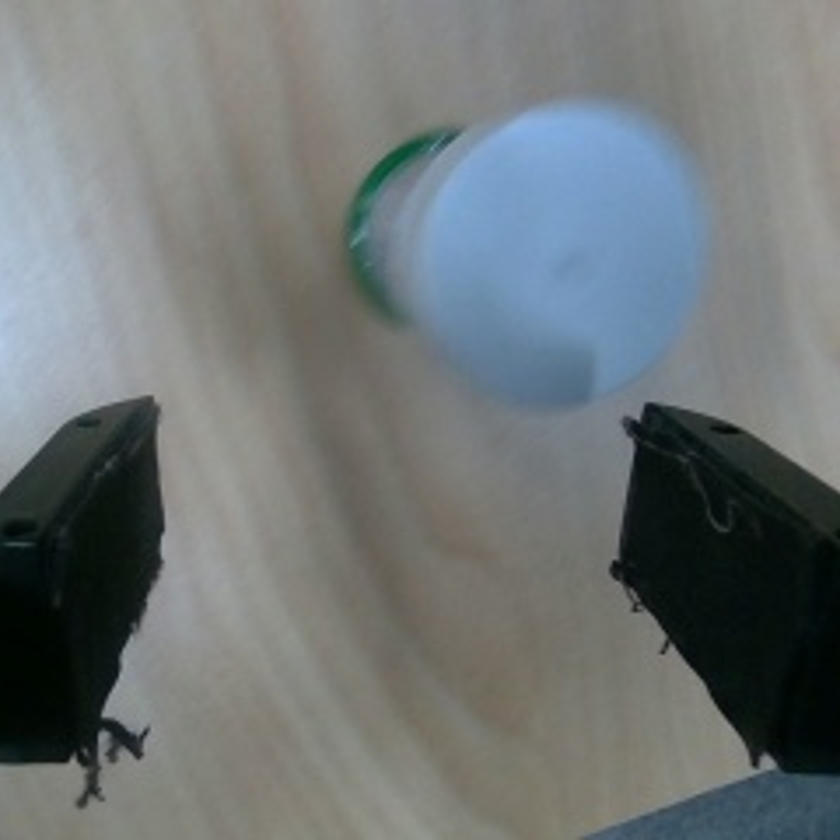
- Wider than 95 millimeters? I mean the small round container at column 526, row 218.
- nope
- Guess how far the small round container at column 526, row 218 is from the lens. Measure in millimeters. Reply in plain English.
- It's 99 millimeters away.
